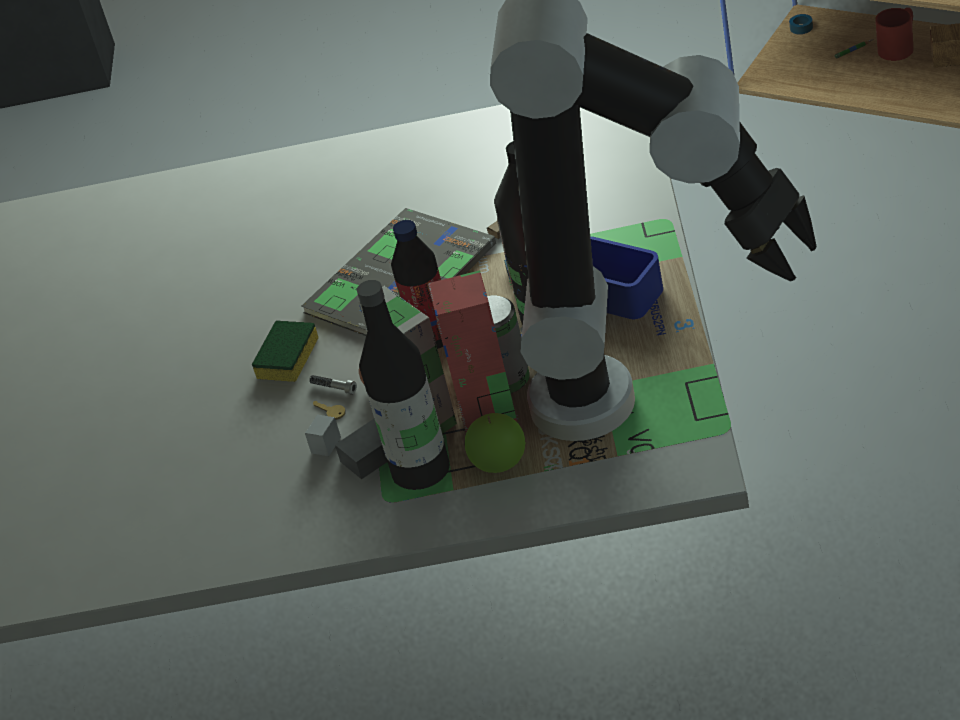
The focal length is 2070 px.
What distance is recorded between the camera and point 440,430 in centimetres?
259.1

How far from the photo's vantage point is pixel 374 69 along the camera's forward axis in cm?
454.8

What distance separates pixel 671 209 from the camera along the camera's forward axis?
294.0 cm

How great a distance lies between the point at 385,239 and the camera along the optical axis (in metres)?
2.989

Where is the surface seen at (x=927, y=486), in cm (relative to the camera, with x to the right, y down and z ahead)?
(71.7, 20.3, 332.1)

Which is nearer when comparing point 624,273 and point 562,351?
point 562,351

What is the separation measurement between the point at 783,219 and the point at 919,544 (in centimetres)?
96.9

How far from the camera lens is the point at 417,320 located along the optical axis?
2.566 meters

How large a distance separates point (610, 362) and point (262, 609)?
0.979 meters

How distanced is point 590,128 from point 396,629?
0.852m

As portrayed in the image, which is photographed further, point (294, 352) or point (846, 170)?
point (846, 170)

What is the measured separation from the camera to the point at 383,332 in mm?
2467

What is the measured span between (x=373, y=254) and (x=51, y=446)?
530 mm

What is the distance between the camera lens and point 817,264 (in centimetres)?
378.0

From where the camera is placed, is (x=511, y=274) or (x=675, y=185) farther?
(x=675, y=185)

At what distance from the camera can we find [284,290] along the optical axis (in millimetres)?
2966

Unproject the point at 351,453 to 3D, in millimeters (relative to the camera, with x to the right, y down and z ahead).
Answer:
(-163, 119, 2634)
